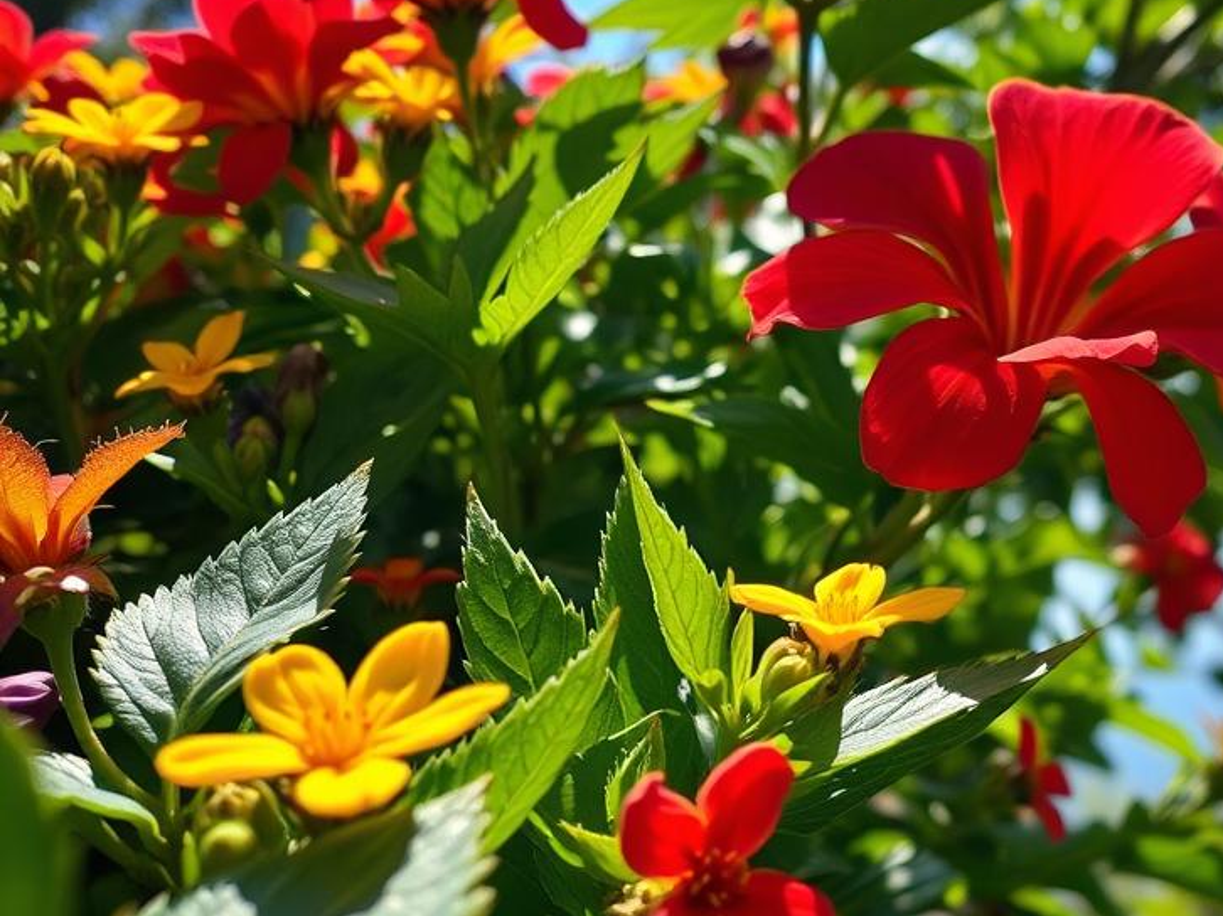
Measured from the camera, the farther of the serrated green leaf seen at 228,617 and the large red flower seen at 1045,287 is the large red flower.
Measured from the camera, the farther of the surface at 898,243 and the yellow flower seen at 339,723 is the surface at 898,243.
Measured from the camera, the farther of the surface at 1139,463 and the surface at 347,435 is the surface at 347,435.
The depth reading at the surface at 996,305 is 36.8 centimeters.
